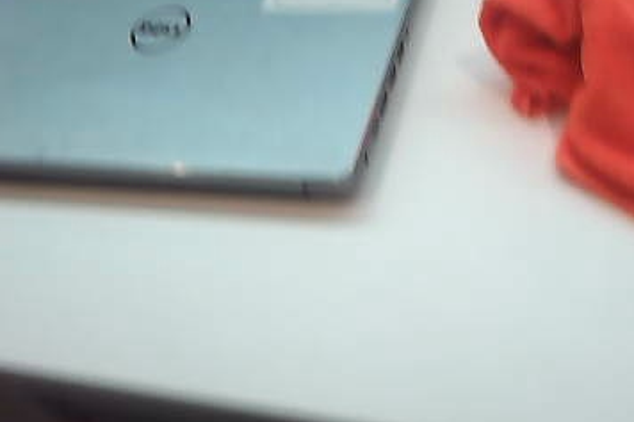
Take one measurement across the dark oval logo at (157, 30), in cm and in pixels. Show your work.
Actual size ≈ 4.2 cm
Endpoints: (131, 44), (190, 14)
Apparent size = √((190 − 131)² + (44 − 14)²) = 66 px
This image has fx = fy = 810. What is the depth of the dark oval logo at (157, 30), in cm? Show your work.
Distance from the camera = focal length × actual size / apparent size = 810 × 4.2 / 66 = 51.5 cm
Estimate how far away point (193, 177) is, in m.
0.432
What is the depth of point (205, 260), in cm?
41.3
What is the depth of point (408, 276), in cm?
38.2
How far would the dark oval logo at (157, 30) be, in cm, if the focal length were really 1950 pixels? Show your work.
Distance from the camera = focal length × actual size / apparent size = 1950 × 4.2 / 66 = 124.1 cm
